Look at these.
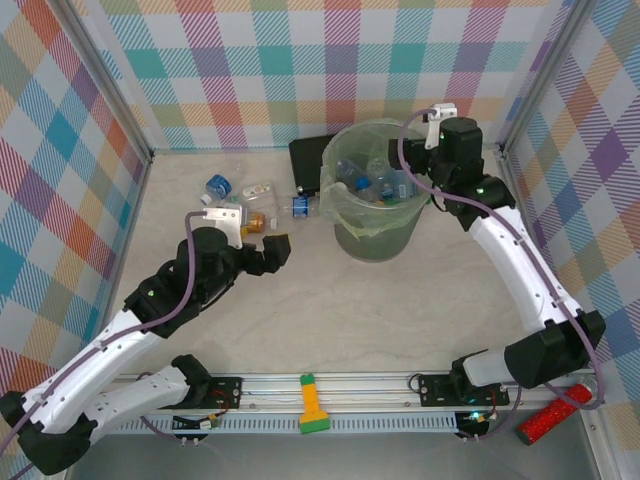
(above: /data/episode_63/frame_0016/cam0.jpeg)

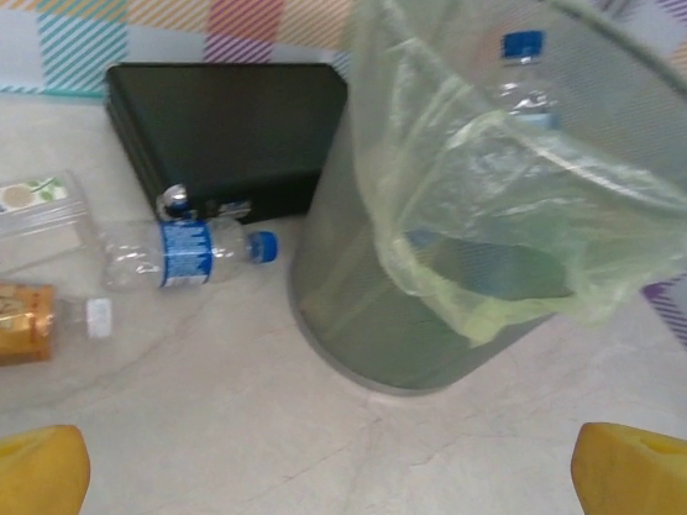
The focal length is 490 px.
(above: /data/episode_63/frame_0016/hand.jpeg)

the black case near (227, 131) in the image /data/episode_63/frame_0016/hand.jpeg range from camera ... 19.3 inches
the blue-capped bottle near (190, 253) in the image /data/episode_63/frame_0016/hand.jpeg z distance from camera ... 15.8 inches
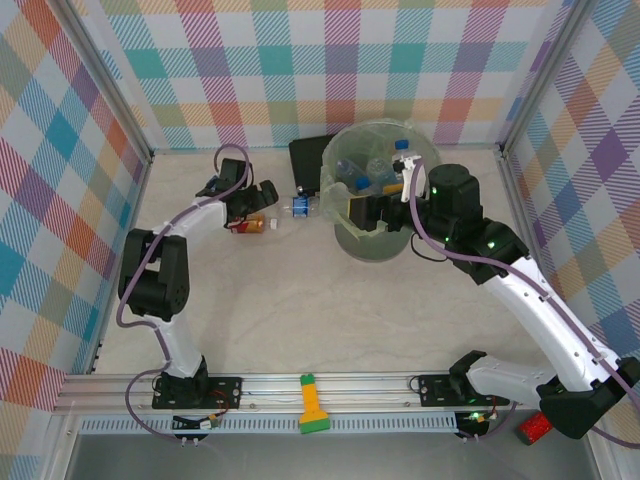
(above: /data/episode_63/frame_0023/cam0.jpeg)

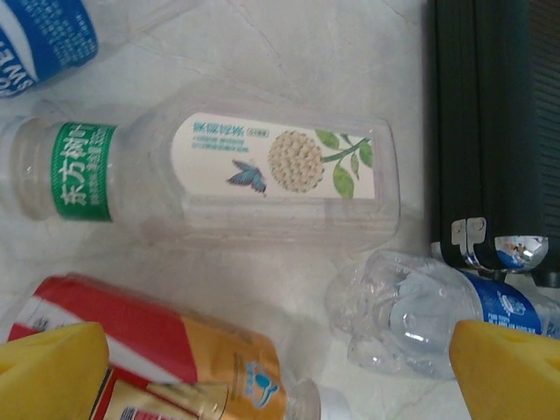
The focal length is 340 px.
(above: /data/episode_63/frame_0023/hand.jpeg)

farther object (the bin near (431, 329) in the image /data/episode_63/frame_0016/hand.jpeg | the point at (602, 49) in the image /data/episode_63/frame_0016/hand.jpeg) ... the point at (602, 49) in the image /data/episode_63/frame_0016/hand.jpeg
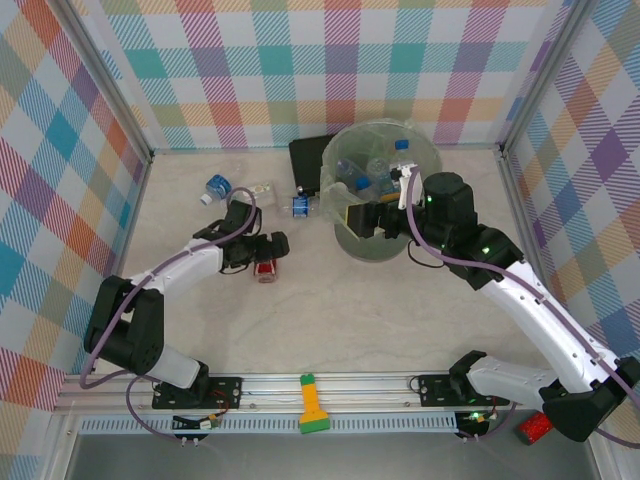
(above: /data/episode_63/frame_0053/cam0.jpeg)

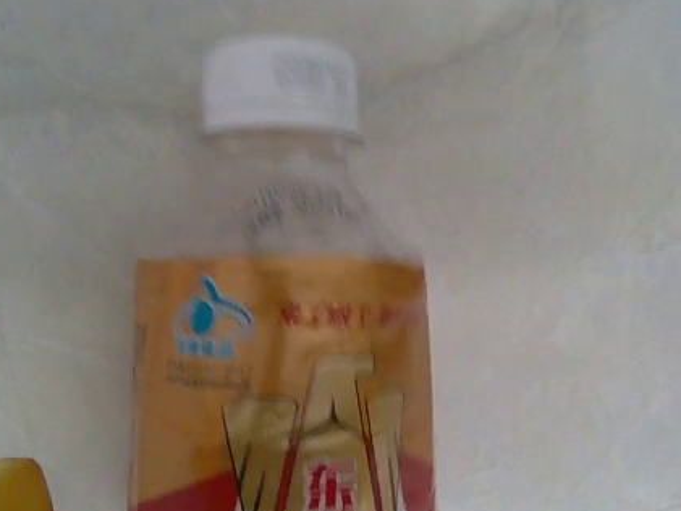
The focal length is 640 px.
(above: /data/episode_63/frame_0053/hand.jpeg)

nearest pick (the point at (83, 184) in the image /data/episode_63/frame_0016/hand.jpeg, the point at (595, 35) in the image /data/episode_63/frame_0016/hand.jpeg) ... the point at (595, 35) in the image /data/episode_63/frame_0016/hand.jpeg
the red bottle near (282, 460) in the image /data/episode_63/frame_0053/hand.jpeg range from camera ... 4.0 inches
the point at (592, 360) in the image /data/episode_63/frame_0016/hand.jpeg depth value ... 22.6 inches
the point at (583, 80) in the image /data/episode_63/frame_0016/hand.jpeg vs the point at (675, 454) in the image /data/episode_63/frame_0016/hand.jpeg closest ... the point at (675, 454) in the image /data/episode_63/frame_0016/hand.jpeg
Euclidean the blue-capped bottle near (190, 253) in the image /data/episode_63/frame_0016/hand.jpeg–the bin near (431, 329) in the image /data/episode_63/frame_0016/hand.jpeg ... 8.1 inches
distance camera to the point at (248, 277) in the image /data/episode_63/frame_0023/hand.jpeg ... 7.0 inches
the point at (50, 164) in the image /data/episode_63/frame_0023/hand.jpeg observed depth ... 4.7 inches
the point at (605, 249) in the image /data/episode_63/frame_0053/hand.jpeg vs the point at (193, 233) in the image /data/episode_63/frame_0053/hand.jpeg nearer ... the point at (193, 233) in the image /data/episode_63/frame_0053/hand.jpeg
